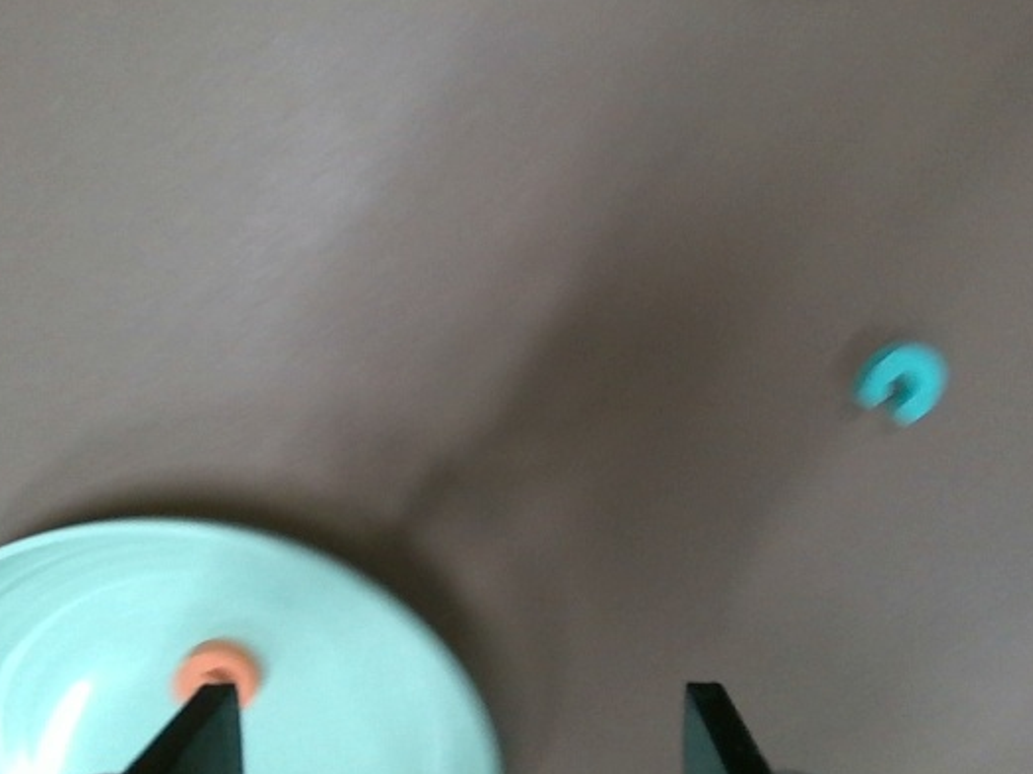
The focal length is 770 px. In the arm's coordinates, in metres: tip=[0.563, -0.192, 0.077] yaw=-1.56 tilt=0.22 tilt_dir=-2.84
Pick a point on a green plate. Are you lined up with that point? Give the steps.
Green plate: at (26, 668)
Where the gripper would land: (463, 532)
Error right in the picture ≈ -0.138 m
Error up in the picture ≈ -0.036 m
Picture right, in the arm's axes = (cos(yaw), sin(yaw)) = (cos(-1.56), sin(-1.56)) = (0.011, -1.000)
Picture up, in the arm's axes = (-sin(yaw), cos(yaw)) = (1.000, 0.011)
Move = error right × picture right + error up × picture up = -0.138 × (0.011, -1.000) + (-0.036) × (1.000, 0.011) = (-0.038, 0.138) m
New position = tip + move = (0.563, -0.192) + (-0.038, 0.138) = (0.525, -0.054) m
Length of the move = √((-0.038)² + 0.138²) = 0.143 m
Lined up (within 0.02 m)? 0.143 ≥ 0.02, so no
